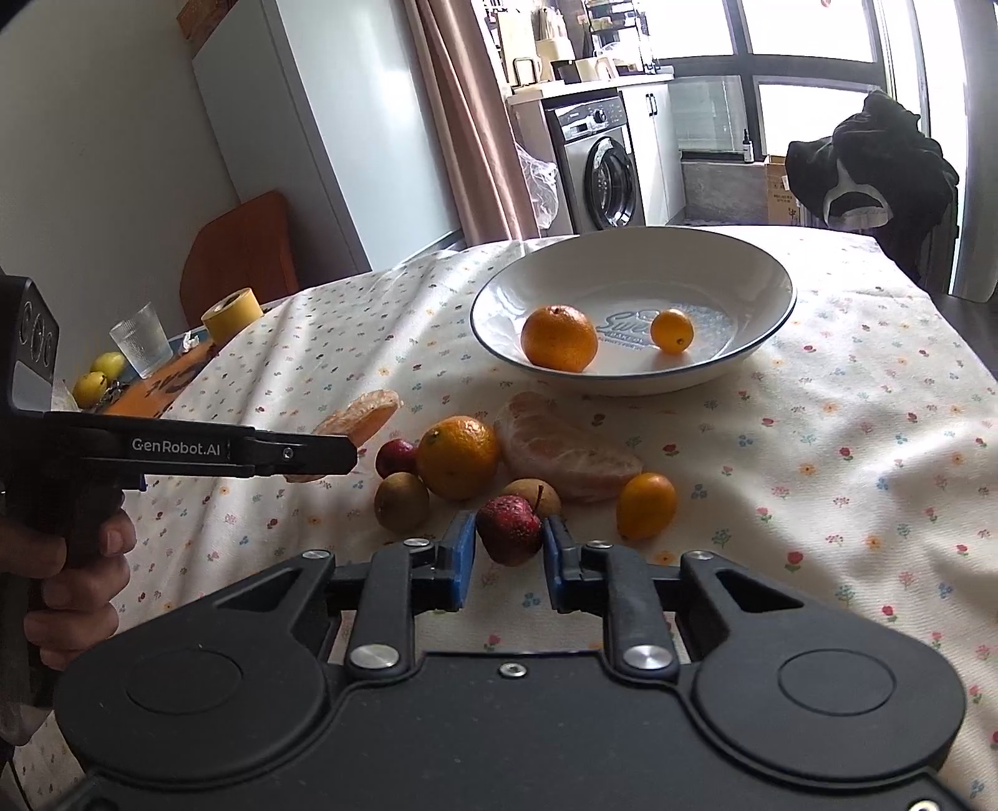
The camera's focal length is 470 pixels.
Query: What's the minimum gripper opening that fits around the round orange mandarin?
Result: 1.5 inches
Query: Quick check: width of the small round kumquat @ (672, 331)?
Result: 1.0 inches
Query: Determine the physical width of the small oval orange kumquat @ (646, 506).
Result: 1.1 inches
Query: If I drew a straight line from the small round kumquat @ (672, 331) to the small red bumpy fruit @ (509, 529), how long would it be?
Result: 6.9 inches
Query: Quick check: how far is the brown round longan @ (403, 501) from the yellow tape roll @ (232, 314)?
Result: 17.7 inches
